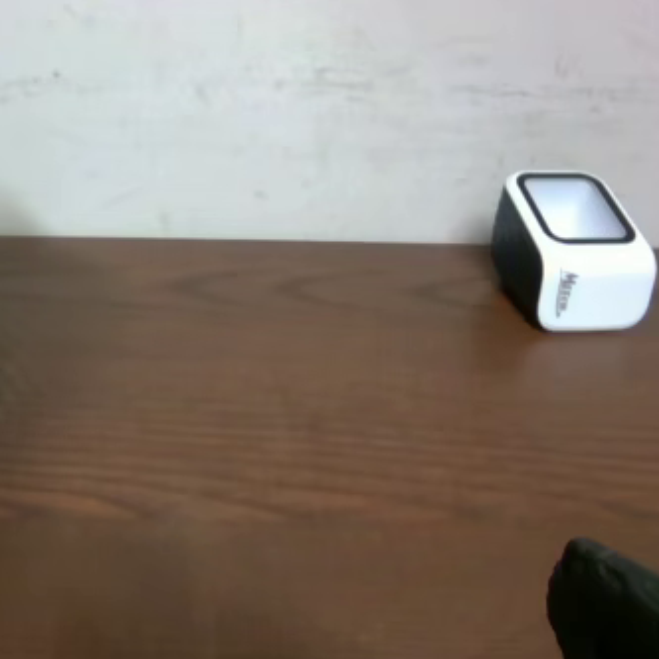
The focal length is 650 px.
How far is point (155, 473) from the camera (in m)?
0.345
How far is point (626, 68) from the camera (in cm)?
53.4
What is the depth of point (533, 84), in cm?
54.0
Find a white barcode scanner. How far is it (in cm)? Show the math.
Location: (574, 258)
Opposite edges: (491, 252), (652, 252)
Apparent size = 652 − 491 = 161 px
True size ≈ 11.7 cm
Depth = focal length × true size / apparent size = 650 × 11.7 / 161 = 47.2 cm
